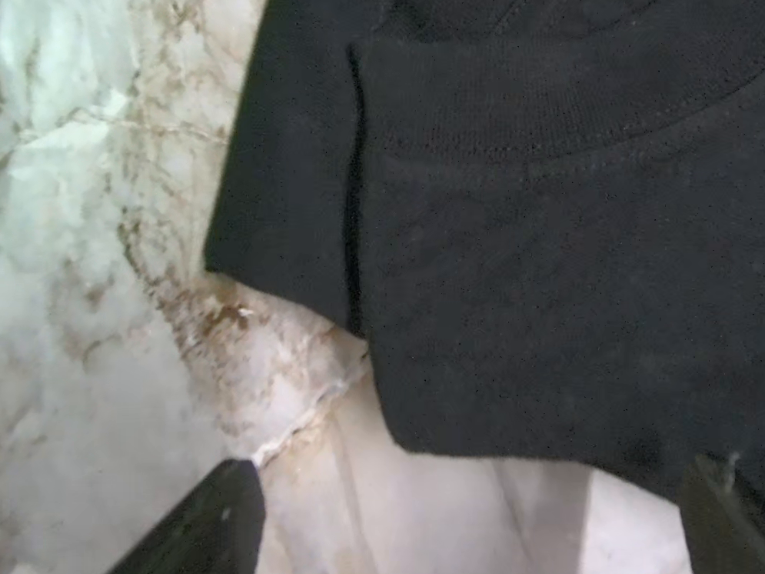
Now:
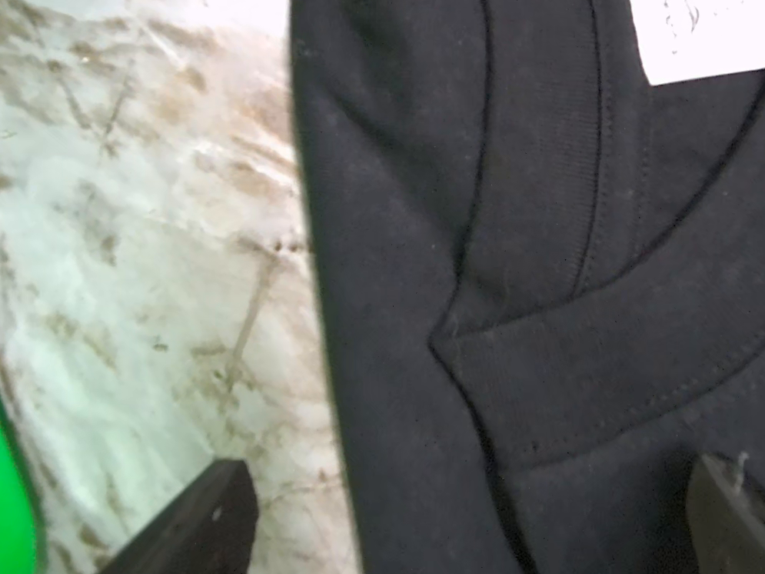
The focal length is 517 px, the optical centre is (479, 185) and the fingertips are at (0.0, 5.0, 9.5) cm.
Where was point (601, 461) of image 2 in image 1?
[449, 176]
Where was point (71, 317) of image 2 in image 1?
out of view
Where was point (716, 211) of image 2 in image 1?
[621, 35]
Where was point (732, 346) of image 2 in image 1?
[589, 131]
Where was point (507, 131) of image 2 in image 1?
out of view
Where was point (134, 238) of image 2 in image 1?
out of view
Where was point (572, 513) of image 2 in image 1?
[408, 205]
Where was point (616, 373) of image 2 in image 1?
[489, 114]
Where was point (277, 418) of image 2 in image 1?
[206, 66]
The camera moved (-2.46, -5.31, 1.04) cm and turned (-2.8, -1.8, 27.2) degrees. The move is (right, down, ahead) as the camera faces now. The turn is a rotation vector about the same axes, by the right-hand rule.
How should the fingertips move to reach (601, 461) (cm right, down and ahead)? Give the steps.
Match in image 1: (449, 176)
Lens distortion: small
Without the rotation = (449, 176) rotated by (2.8, 1.8, -27.2) degrees = (458, 163)
Parallax in y = 163 − 461 = -298 px
Pixels from centre = 163 − 185 = -22 px
Depth = (focal length × move down − pixels from centre × move ahead) ÷ parallax = (517 × (-5.31) − (-22) × 1.04) ÷ (-298) = (-2745.27 − (-22.88)) ÷ (-298) = -2722.39 ÷ (-298) = 9.1 cm
Right of the camera ≈ 2.2 cm
Down from the camera ≈ 4.6 cm
From the fingertips = (right, down, depth) − fingertips = (2.2, 4.6, 9.1) − (0.0, 5.0, 9.5) = (2.2, -0.4, -0.4) cm
Between the fingers? maybe
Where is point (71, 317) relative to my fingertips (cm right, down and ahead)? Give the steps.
Match in image 1: out of view, so can't triangulate
Estimated depth ≈ 12.9 cm
Right of the camera ≈ -10.2 cm
Down from the camera ≈ 3.1 cm
From the fingertips = (right, down, depth) − fingertips = (-10.2, 3.1, 12.9) − (0.0, 5.0, 9.5) = (-10.2, -1.9, 3.4) cm
Between the fingers? no
